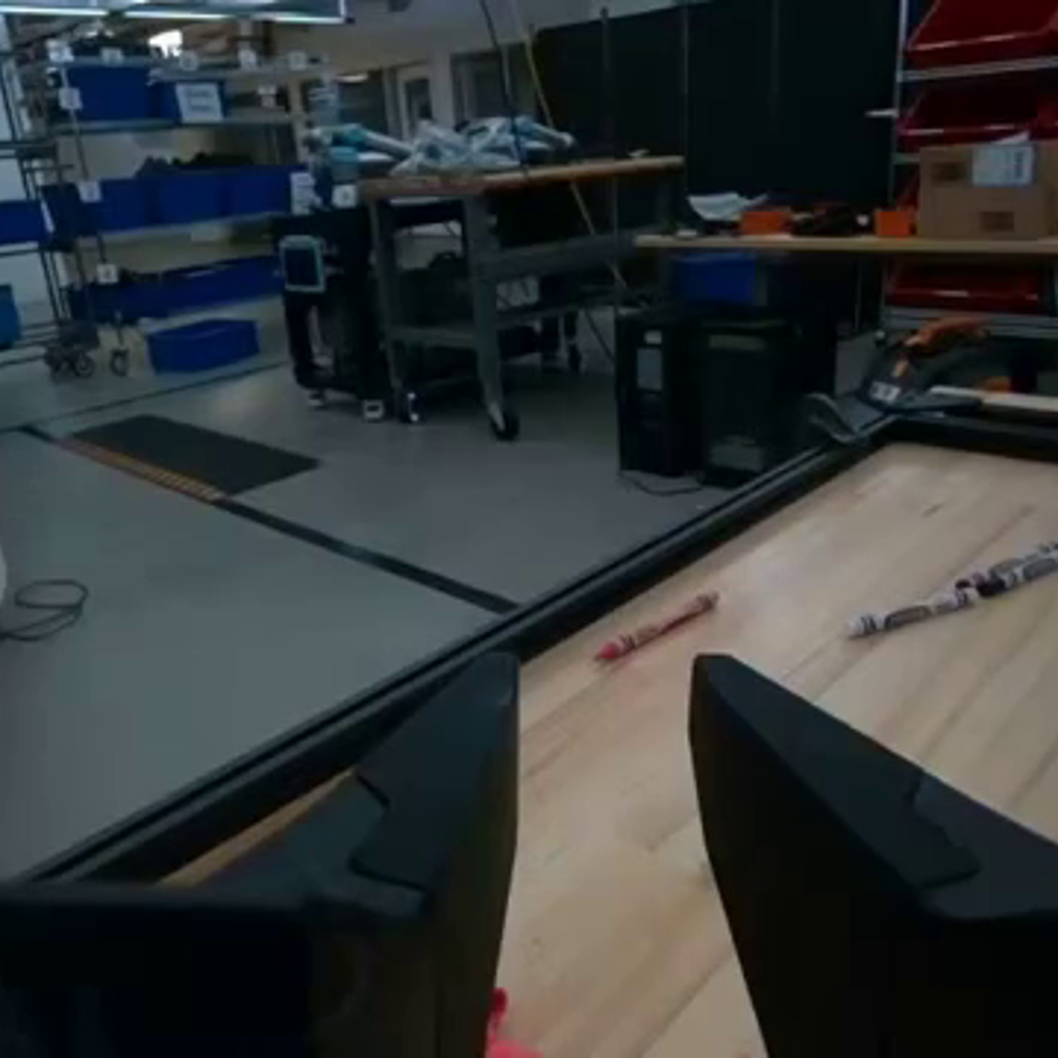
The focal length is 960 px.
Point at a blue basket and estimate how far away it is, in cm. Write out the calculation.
Position in the image: (210, 342)
Edge pixels: (151, 353), (256, 338)
Size in the image = √((256 - 151)² + (353 - 338)²) = 106 px
Actual size ≈ 52.8 cm
Depth = focal length × actual size / size in the image = 960 × 52.8 / 106 = 478.2 cm
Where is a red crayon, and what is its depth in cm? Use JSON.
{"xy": [700, 606], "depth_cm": 51.7}
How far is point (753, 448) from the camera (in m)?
3.055
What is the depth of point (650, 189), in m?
4.208
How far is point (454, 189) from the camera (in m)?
3.482
